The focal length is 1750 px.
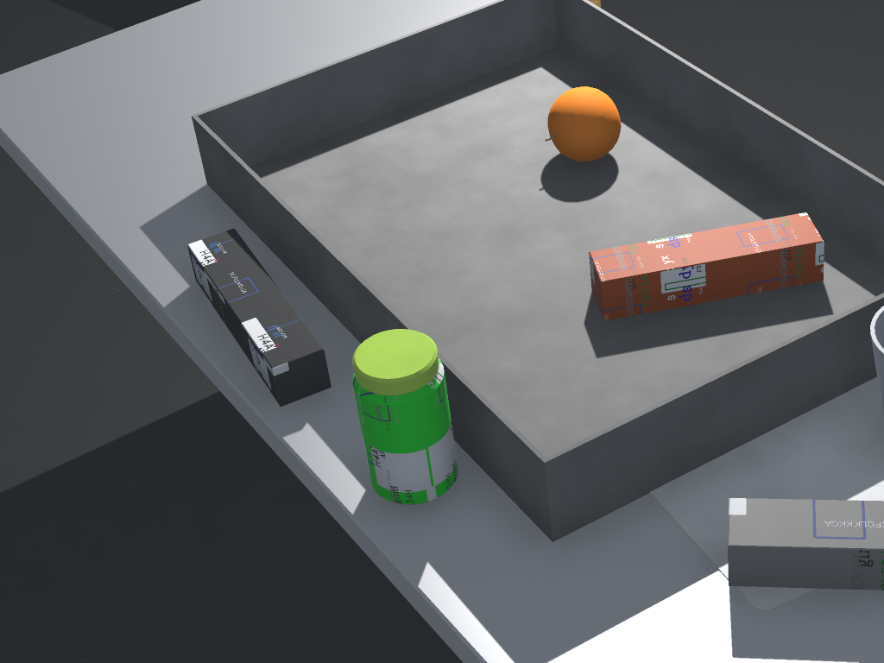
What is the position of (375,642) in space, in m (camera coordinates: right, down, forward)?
(-0.076, 0.357, 2.010)

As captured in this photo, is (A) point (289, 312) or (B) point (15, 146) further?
(B) point (15, 146)

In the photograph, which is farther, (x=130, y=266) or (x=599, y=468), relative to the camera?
(x=130, y=266)

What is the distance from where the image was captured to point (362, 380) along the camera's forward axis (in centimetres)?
121.7

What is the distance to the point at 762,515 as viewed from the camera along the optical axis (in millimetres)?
1173

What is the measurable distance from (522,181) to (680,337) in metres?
0.276

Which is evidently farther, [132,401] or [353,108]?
[132,401]

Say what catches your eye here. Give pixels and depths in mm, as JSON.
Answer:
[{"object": "box", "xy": [260, 318], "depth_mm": 1415}]

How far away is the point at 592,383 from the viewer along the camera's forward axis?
136.0cm

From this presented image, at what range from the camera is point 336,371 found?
1.413 m

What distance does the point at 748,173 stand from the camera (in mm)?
1569

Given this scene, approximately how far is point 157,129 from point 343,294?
1.389 feet

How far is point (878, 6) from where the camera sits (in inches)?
120.55

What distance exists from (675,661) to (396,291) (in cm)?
47.1

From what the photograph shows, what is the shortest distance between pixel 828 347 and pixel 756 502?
6.31 inches

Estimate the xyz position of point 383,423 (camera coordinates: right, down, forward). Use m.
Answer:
(-0.041, 0.064, 1.226)

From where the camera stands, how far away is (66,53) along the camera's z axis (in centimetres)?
191.2

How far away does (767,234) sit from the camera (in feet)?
4.666
